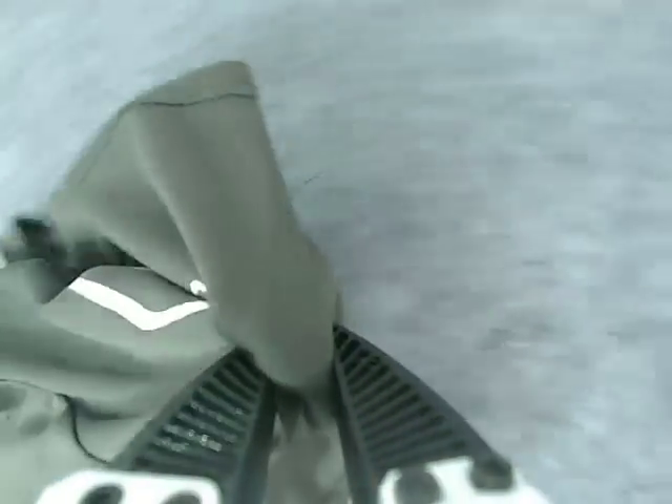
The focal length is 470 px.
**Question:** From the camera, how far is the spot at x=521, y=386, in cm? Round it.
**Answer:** 23 cm

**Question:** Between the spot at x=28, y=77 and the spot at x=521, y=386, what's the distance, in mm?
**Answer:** 291 mm

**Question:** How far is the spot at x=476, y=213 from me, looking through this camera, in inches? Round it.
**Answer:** 9 in

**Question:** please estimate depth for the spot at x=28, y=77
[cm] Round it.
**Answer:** 24 cm

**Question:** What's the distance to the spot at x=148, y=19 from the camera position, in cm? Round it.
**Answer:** 24 cm

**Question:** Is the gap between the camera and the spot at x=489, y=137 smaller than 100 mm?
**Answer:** no

